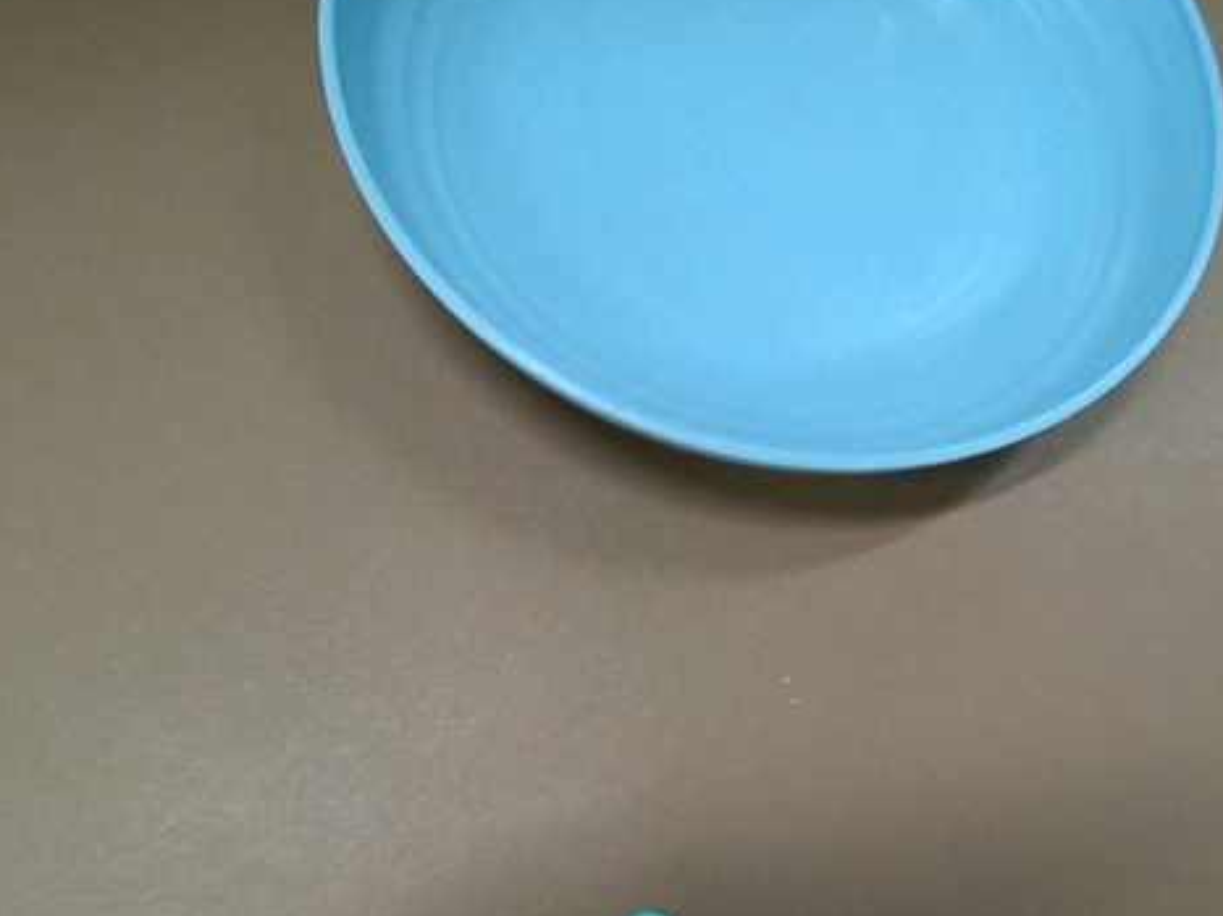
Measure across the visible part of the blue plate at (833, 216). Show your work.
Actual size ≈ 18.0 cm
Opposite edges: (376, 216), (1219, 216)
Apparent size = 1219 − 376 = 843 px
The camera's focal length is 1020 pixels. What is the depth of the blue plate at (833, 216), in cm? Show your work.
Depth = focal length × actual size / apparent size = 1020 × 18.0 / 843 = 21.8 cm
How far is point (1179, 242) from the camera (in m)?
0.23
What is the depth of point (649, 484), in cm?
21.5
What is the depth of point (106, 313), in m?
0.21
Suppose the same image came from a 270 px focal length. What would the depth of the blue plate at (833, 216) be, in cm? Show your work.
Depth = focal length × actual size / apparent size = 270 × 18.0 / 843 = 5.8 cm
